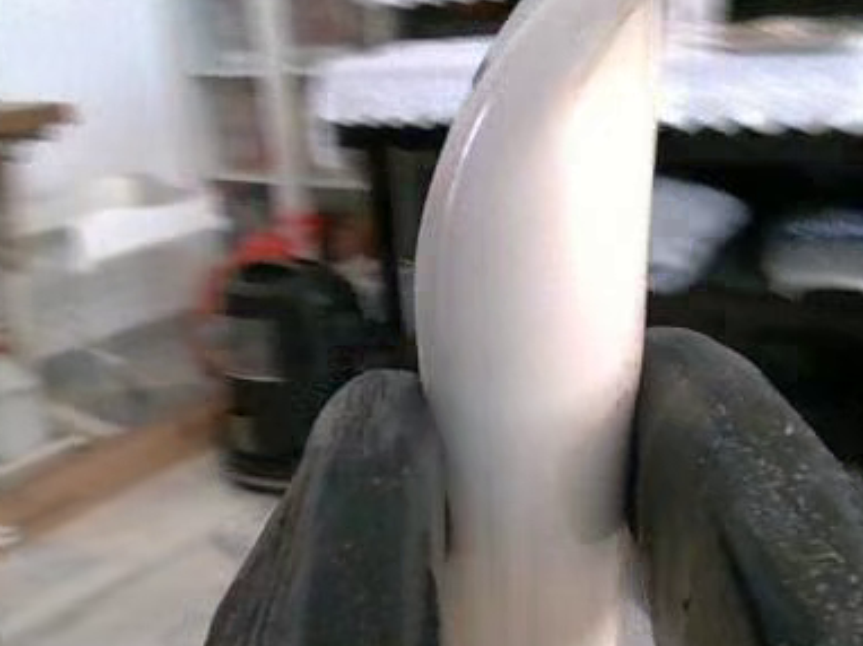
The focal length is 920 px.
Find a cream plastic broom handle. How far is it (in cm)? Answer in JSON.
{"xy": [538, 204], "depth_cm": 7.6}
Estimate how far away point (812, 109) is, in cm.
116.8
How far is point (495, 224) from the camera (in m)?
0.077
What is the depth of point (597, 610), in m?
0.098
